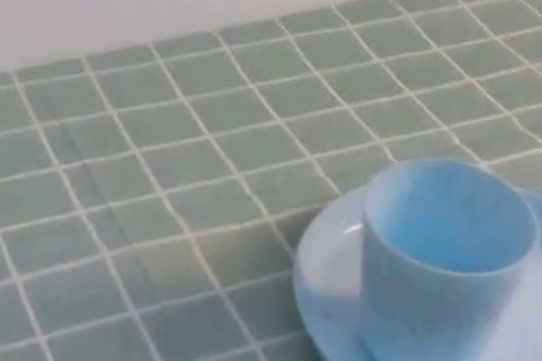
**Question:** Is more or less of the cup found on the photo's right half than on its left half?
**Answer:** More.

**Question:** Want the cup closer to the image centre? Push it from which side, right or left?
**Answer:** Right.

